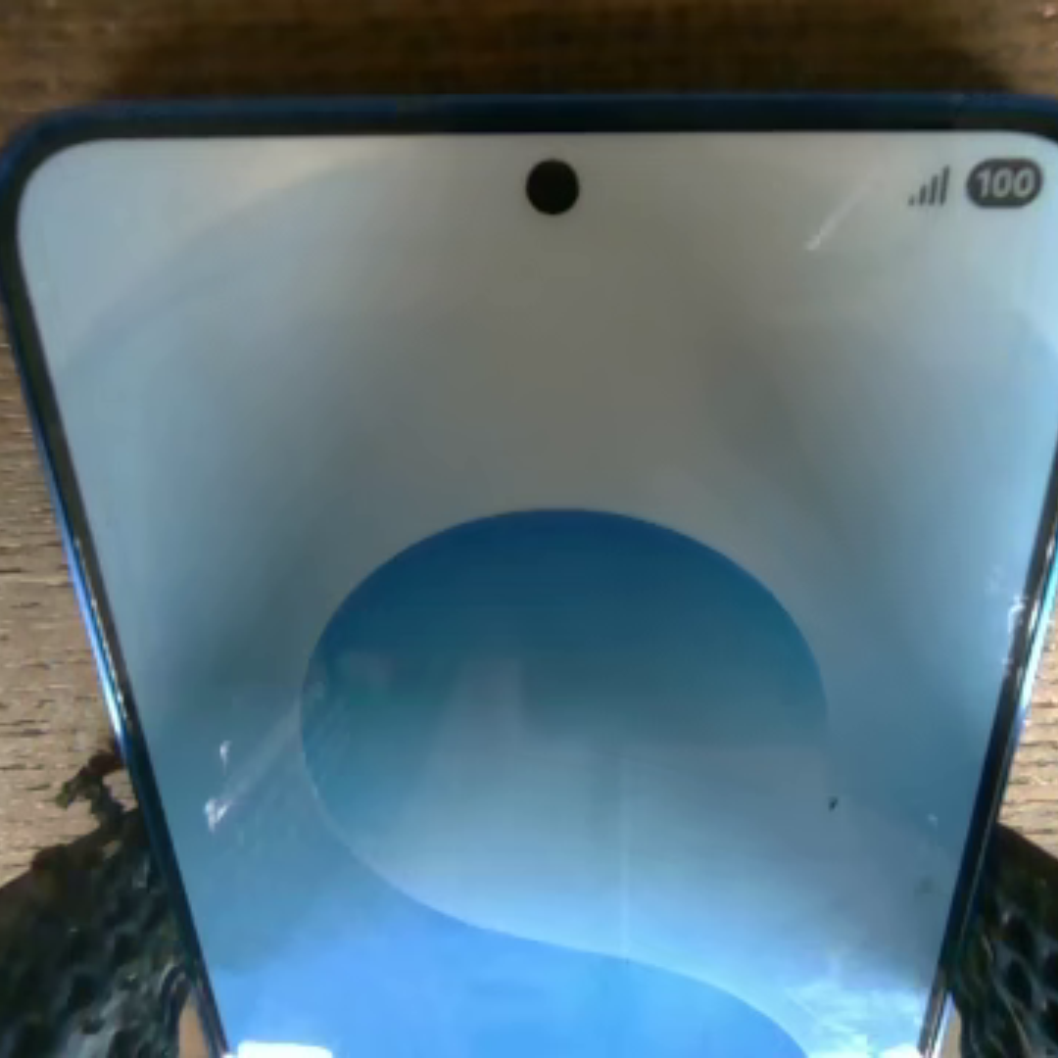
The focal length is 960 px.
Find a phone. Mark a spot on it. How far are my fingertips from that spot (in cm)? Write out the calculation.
Where the fingertips would meet: at (576, 868), depth ≈ 9.5 cm
Phone: at (568, 398), depth ≈ 6.6 cm
Forward = object depth − fingertip depth = 6.6 − 9.5 = -2.9 cm
Right of the fingertips ≈ 0.0 cm
Down from the fingertips ≈ -4.3 cm
Distance = √(forward² + right² + down²) = √((-2.9)² + 0.0² + (-4.3)²) = 5.2 cm
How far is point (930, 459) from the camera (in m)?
0.07
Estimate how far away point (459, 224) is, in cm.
6.1
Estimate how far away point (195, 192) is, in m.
0.06
